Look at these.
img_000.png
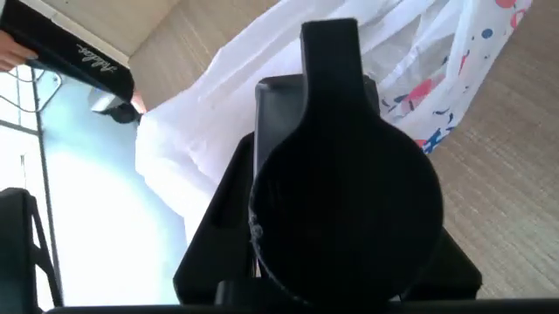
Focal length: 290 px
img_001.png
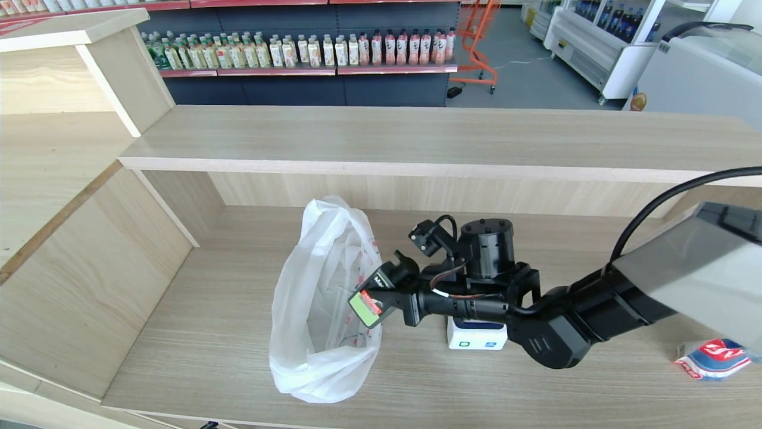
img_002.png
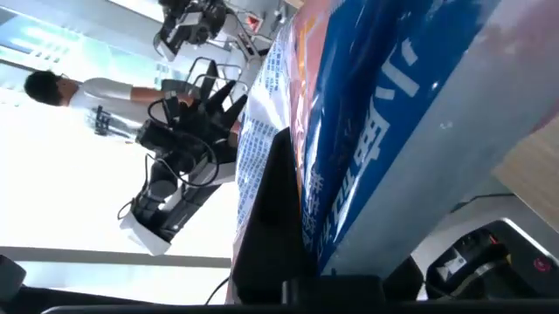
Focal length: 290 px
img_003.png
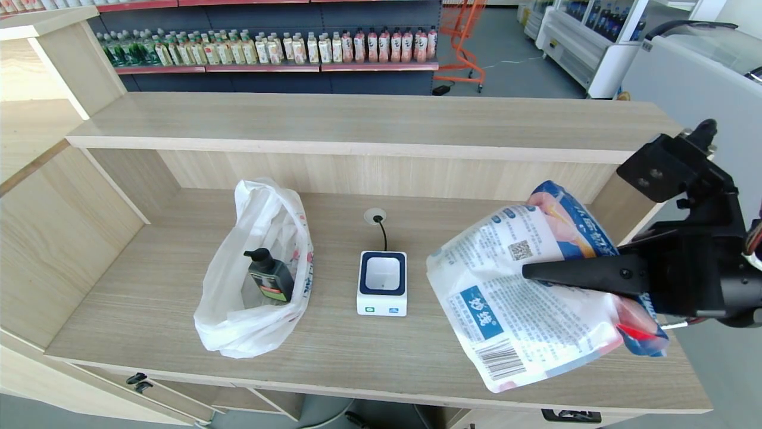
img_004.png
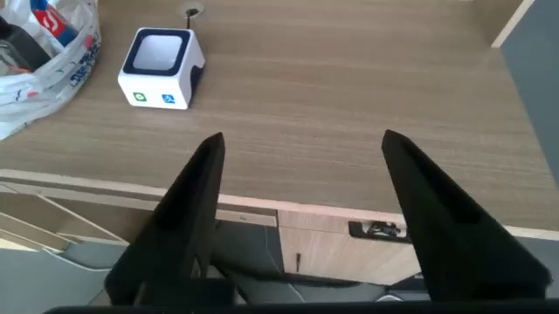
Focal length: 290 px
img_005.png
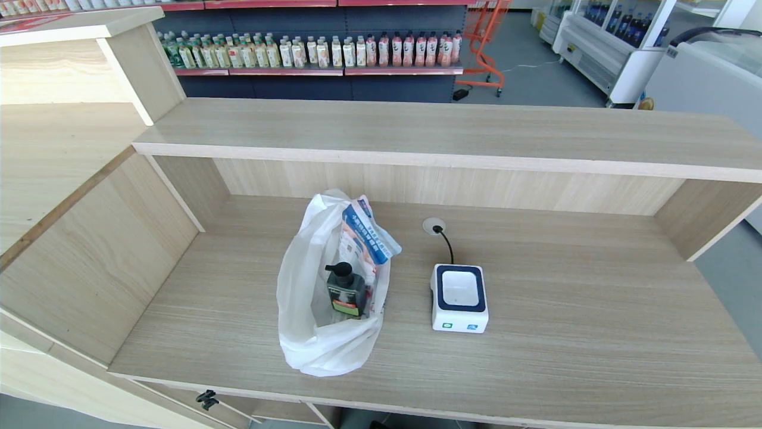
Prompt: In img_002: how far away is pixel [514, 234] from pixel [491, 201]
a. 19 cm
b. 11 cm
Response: b. 11 cm

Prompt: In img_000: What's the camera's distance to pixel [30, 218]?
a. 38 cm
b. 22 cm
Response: a. 38 cm

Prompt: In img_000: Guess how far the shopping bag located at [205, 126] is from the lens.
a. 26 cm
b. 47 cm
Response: a. 26 cm

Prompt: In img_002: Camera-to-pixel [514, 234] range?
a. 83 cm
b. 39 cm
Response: a. 83 cm

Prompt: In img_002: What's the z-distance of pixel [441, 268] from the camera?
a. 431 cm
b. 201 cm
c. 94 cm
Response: c. 94 cm

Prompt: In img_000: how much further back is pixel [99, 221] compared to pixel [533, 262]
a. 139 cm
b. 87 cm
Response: a. 139 cm

